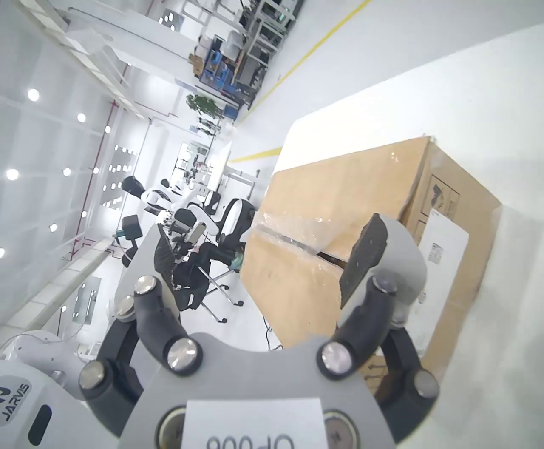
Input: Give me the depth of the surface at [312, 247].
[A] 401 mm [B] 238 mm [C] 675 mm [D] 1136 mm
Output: [B]
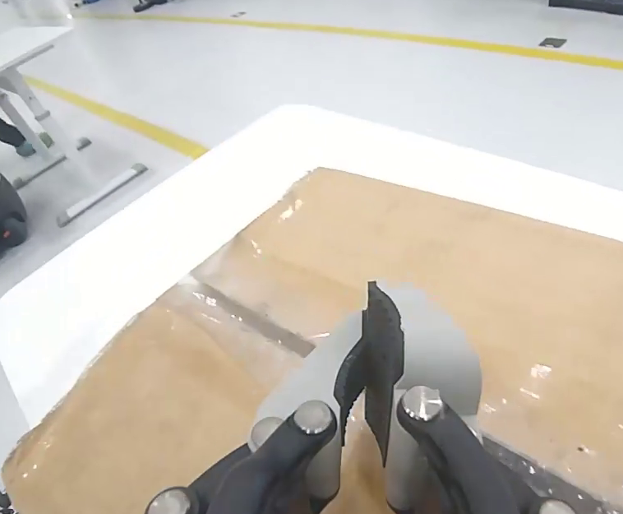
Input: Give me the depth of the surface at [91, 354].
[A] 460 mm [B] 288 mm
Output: [A]
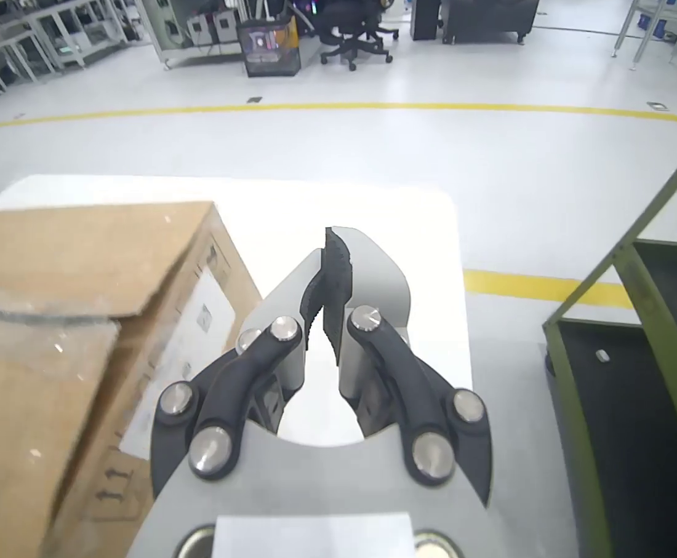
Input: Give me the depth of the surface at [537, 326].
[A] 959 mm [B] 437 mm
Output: [A]
